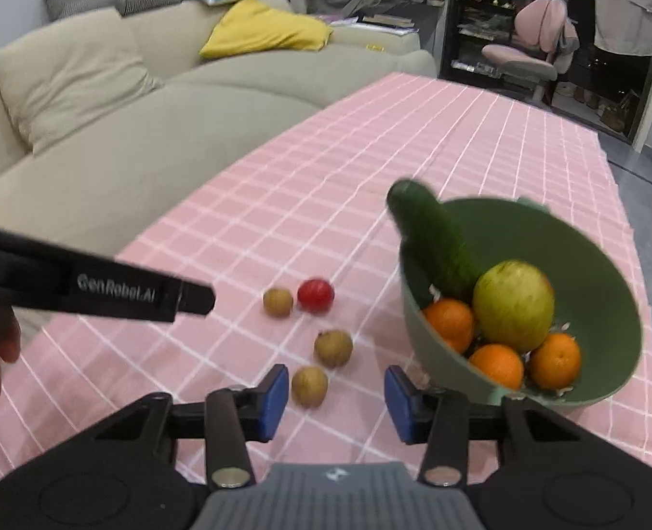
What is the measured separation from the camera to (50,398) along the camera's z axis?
0.745ft

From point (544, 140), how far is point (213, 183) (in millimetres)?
647

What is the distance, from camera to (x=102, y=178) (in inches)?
19.14

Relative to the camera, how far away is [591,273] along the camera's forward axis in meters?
0.248

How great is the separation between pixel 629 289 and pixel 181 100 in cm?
87.9

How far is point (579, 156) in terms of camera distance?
23.05 inches

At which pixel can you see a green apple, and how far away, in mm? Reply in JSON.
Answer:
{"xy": [513, 305], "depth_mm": 216}

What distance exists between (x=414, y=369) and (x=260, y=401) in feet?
0.608

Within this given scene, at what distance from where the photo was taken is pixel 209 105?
70.4 centimetres

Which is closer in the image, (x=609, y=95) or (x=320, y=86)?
(x=320, y=86)

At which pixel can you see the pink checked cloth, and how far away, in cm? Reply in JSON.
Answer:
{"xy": [295, 213], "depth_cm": 40.1}

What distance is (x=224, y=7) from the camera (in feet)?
3.690

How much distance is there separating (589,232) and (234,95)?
75.7cm

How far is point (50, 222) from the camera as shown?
412mm

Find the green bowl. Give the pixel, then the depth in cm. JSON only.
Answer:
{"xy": [599, 276], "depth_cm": 24.0}

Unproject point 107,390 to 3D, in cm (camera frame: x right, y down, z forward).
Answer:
(-17.7, 9.7, 23.9)

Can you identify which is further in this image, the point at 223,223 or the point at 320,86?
the point at 320,86

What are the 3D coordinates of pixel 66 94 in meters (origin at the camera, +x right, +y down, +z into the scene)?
(-0.625, -0.423, 0.631)

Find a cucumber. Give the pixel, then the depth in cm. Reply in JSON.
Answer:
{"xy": [432, 237], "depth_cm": 21.3}

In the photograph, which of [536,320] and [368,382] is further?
[368,382]

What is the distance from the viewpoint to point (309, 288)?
28.9cm
